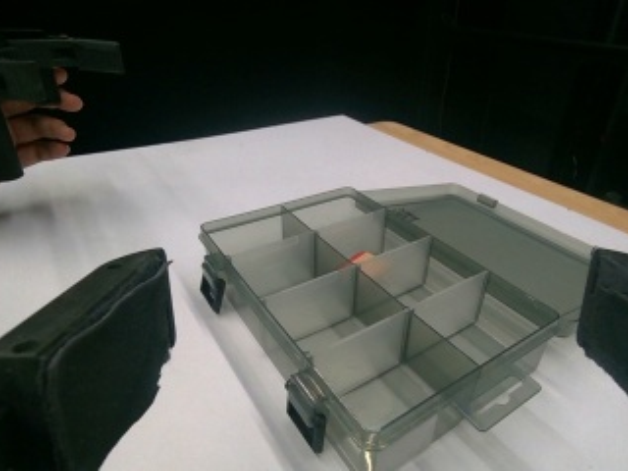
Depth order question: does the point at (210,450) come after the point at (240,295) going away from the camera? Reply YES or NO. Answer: NO.
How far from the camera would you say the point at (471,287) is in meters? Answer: Along the camera's viewing axis, the point at (471,287) is 0.247 meters out.
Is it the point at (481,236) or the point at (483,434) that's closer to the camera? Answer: Looking at the point at (481,236) and the point at (483,434), the camera sits closer to the point at (483,434).
